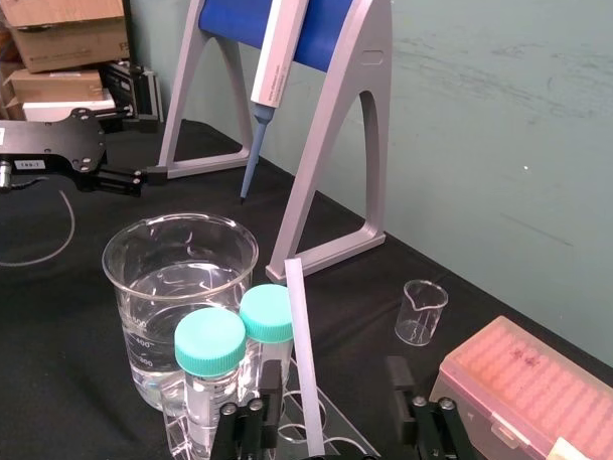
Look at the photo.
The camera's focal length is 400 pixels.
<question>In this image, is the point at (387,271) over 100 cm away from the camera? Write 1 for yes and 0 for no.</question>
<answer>0</answer>
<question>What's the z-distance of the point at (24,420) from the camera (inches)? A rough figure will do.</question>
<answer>11 in.</answer>
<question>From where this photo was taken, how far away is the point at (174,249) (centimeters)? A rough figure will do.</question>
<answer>29 cm.</answer>
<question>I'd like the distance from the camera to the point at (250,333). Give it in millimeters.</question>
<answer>203 mm.</answer>
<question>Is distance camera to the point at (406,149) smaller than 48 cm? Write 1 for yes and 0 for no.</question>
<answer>0</answer>
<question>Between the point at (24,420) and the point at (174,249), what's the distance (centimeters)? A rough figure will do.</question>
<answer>15 cm.</answer>
